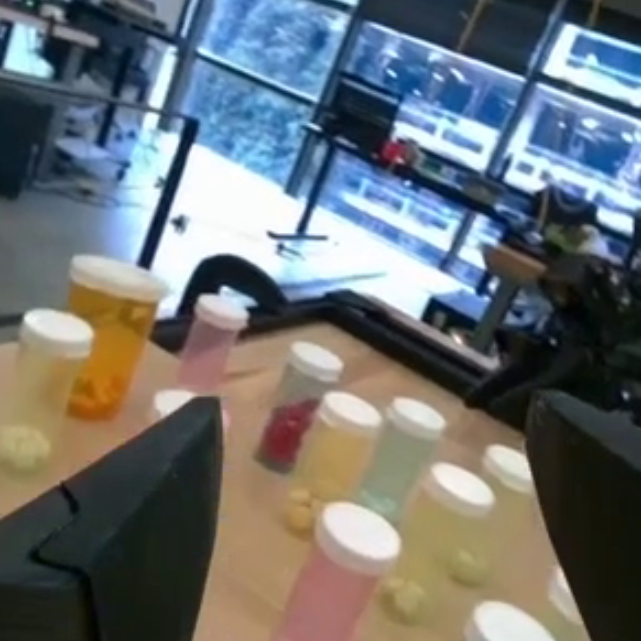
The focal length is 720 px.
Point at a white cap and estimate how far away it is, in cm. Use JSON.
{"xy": [357, 538], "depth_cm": 21.7}
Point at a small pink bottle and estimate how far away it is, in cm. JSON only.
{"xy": [221, 318], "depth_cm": 35.9}
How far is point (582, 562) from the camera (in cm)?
8.8
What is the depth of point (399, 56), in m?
4.064
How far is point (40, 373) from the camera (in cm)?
27.3
